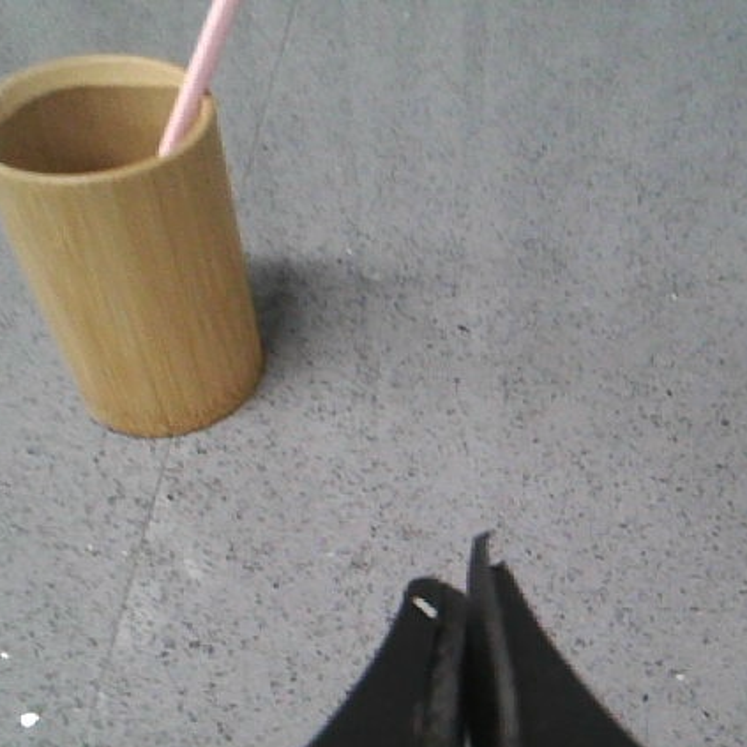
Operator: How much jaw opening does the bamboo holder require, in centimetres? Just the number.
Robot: 7.8
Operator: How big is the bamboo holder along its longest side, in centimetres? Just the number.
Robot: 14.8
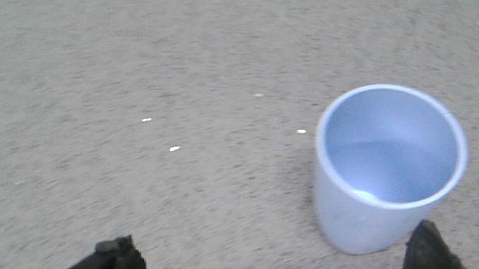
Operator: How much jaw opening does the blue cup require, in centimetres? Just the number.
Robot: 10.0
